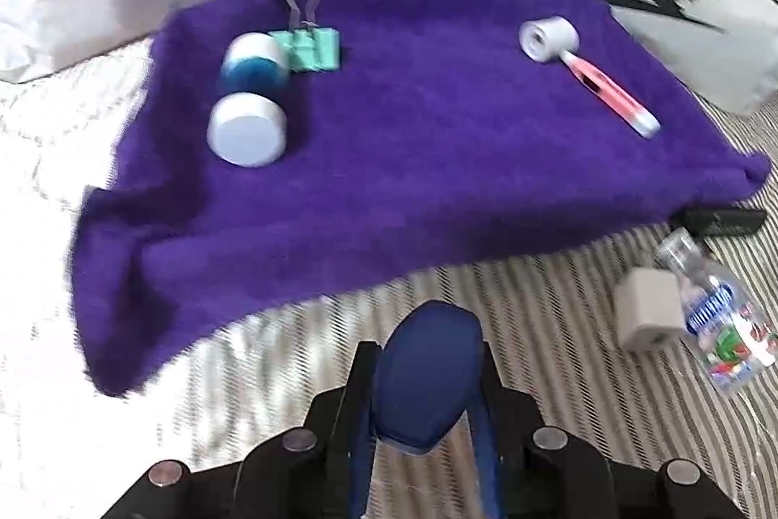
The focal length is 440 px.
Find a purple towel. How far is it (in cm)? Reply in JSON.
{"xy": [446, 147], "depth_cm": 23.4}
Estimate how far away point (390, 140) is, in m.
0.232
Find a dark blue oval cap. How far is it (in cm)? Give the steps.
Pixel: (426, 378)
Endpoints: (381, 353), (471, 398)
Size in pixels = √((471 − 381)² + (398 − 353)²) = 101 px
True size ≈ 2.2 cm
Depth = focal length × true size ÷ size in pixels = 440 × 2.2 ÷ 101 = 9.6 cm
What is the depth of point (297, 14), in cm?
24.0
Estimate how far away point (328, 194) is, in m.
0.206
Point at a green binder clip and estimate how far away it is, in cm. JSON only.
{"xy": [313, 47], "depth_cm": 25.2}
